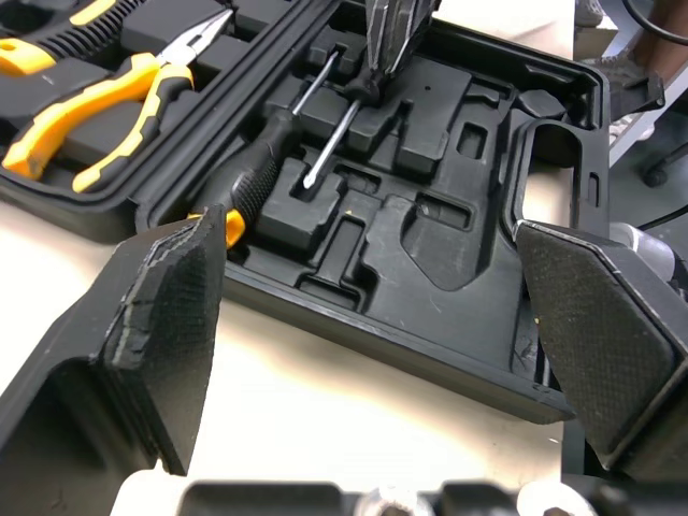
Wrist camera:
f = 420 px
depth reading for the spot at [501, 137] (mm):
244
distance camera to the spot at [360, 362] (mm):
177
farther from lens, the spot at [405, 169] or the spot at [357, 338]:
spot at [405, 169]
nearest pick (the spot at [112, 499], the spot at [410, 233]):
spot at [112, 499]
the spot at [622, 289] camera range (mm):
66
